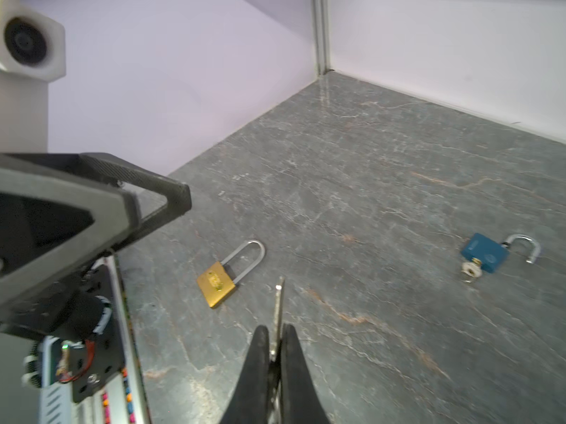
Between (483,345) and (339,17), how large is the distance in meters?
0.72

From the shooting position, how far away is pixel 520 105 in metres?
0.44

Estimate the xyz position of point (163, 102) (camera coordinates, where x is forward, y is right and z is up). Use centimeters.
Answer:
(53.4, -27.9, 24.0)

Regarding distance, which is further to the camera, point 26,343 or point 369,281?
point 26,343

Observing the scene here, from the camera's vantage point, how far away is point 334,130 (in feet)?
1.78

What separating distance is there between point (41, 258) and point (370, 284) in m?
0.33

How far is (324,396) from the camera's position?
27.3 cm

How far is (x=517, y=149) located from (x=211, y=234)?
54.3 cm

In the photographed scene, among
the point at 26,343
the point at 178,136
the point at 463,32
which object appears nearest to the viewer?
the point at 26,343

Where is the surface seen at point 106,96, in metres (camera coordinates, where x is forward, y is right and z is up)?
(0.468, -0.366, 0.224)

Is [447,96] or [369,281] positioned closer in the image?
[369,281]

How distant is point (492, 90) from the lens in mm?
462

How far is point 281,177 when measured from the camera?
49.1 cm

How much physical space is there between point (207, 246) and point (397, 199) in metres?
0.33

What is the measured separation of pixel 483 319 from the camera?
0.29m

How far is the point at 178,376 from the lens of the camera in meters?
0.31

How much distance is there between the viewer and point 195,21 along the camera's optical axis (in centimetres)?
49.8

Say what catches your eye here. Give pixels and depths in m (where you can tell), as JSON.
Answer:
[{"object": "key", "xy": [280, 300]}, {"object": "grey tabletop", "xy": [407, 165], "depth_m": 0.441}, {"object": "gold padlock", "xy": [217, 284], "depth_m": 0.360}, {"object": "blue padlock", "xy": [484, 253], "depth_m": 0.316}]
